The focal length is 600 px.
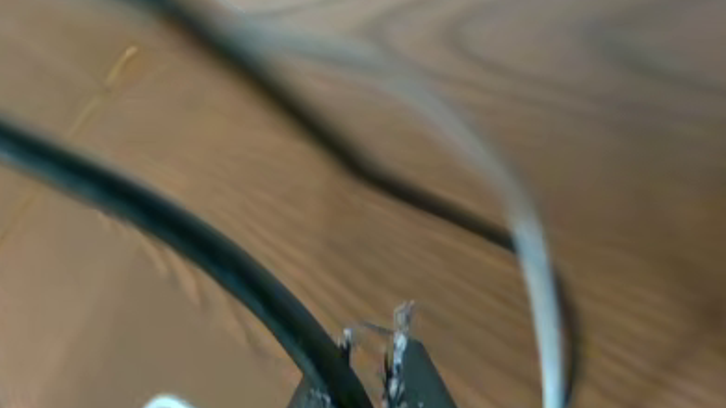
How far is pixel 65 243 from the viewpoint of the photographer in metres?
0.67

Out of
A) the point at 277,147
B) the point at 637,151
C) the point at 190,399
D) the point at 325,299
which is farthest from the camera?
the point at 277,147

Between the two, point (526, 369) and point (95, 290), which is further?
point (95, 290)

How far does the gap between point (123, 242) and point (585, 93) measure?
0.44 meters

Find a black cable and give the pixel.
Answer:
[123, 206]

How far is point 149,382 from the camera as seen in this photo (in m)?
0.43

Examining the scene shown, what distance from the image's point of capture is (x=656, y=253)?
251mm

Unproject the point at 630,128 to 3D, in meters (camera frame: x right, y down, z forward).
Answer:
(0.128, -0.036, 0.287)

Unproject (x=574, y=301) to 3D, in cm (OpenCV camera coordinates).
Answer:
(9.2, 4.2, 26.3)

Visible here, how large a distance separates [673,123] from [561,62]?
0.08 metres

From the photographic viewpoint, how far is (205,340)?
41.7cm

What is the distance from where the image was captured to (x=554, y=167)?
304 mm

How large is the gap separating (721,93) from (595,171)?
6.3 centimetres

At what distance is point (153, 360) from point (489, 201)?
0.913 feet

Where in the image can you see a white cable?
[524,255]

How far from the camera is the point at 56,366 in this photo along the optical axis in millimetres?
533

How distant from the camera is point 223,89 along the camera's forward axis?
0.60 meters

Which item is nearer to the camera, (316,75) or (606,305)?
(606,305)

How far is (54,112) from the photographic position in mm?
827
